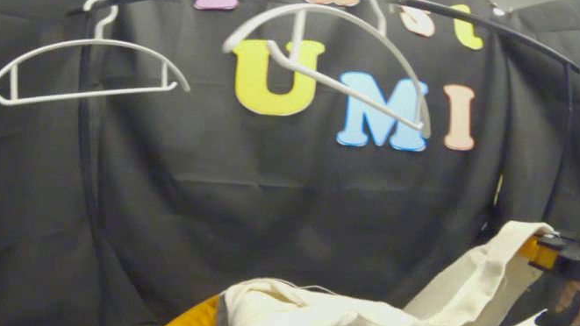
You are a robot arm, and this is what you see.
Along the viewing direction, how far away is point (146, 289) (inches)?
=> 38.4in
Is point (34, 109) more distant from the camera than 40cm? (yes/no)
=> yes
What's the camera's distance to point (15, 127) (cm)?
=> 54.1cm
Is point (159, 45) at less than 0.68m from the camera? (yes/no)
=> no
